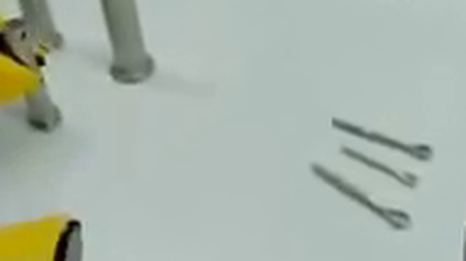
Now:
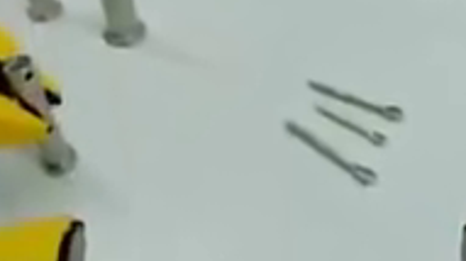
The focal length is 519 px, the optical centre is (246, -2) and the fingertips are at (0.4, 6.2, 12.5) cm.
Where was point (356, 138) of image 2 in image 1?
[386, 179]
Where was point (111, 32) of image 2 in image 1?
[117, 68]
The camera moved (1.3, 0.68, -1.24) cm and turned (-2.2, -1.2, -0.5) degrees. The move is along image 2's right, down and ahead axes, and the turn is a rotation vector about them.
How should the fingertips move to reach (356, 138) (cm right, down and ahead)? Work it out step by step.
In image 1: (386, 179)
Lens distortion: too large to triangulate
Depth by eye: about 23.3 cm
Right of the camera: about 5.1 cm
Down from the camera: about 6.6 cm
From the fingertips = (right, down, depth) - fingertips = (5.1, 6.6, 23.3) - (0.4, 6.2, 12.5) = (4.7, 0.4, 10.8) cm
Would closing now pinch that exact spot? no
